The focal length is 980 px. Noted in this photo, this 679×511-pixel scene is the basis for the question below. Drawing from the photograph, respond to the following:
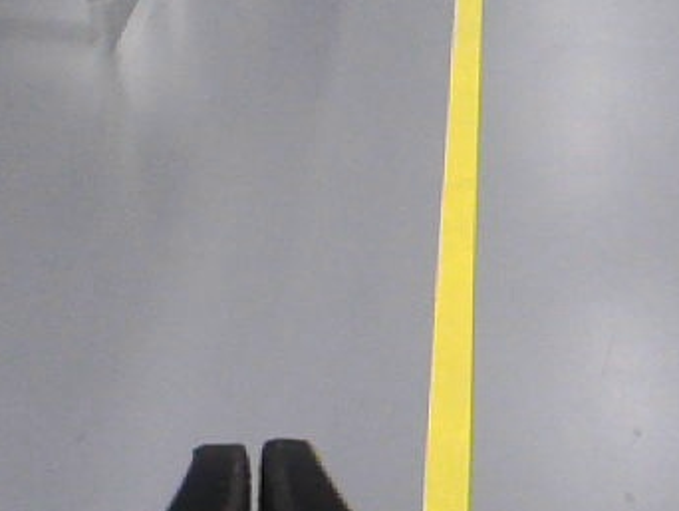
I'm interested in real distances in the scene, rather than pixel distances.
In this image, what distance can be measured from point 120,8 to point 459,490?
1.322 m

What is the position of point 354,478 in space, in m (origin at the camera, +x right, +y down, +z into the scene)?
(0.019, 0.288, 1.270)

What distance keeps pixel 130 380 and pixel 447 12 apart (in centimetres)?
112.0

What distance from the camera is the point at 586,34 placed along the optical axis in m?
2.037

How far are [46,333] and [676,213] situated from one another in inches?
40.29

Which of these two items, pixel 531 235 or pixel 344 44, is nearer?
pixel 531 235

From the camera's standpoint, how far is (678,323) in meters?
1.490

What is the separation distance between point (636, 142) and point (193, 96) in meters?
0.809

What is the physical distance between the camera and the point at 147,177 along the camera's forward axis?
66.44 inches

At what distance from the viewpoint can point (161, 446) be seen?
1294 mm

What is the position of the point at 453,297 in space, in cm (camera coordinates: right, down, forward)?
(17.2, 6.3, 150.7)

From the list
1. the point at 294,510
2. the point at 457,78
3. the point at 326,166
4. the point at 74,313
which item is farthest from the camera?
the point at 457,78

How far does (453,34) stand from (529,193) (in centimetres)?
49.8

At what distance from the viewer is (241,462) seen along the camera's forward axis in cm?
10.7

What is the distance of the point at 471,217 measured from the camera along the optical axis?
1635mm

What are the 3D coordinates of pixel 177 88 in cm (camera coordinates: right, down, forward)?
(-31.3, -32.4, 188.1)

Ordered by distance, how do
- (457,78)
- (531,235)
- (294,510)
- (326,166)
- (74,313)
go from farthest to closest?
(457,78)
(326,166)
(531,235)
(74,313)
(294,510)

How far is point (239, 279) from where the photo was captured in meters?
1.519

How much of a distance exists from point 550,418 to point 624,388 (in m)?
0.120

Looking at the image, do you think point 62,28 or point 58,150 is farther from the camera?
point 62,28

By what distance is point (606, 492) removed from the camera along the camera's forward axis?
1276mm

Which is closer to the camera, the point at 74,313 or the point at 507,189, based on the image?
the point at 74,313

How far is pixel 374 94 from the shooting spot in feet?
6.155
